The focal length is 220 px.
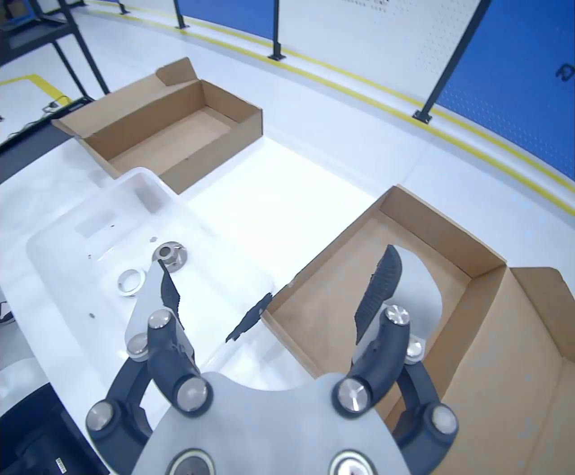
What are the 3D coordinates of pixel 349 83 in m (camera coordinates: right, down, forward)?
(0.593, -1.358, 1.810)

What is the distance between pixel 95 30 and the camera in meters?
2.398

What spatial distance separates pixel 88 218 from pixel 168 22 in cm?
339.1

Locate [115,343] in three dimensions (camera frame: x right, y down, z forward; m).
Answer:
(-0.236, 0.148, 0.302)

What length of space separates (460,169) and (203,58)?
2528mm

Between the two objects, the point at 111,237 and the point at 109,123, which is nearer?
the point at 111,237

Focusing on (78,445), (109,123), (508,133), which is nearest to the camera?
(109,123)

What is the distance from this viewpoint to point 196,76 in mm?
527

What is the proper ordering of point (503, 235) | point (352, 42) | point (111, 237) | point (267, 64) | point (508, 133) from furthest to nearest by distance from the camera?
1. point (267, 64)
2. point (352, 42)
3. point (508, 133)
4. point (503, 235)
5. point (111, 237)

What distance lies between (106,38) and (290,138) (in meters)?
2.757

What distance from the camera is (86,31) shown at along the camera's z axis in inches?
94.51

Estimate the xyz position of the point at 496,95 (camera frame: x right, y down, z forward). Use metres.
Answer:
(1.416, -0.951, 1.264)

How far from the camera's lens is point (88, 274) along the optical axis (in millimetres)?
352

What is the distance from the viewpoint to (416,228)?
39.0 cm

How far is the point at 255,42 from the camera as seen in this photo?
6.700 ft

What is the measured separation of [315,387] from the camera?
0.192 ft

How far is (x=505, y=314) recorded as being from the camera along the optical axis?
279 millimetres

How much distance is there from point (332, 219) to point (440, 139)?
6.025 ft

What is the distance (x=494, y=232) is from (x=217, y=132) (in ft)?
5.226

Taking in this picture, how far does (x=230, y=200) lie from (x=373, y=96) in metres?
1.939

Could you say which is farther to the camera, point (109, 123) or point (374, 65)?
point (374, 65)

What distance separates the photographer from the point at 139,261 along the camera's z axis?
0.367 metres

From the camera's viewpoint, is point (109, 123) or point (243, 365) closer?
point (243, 365)
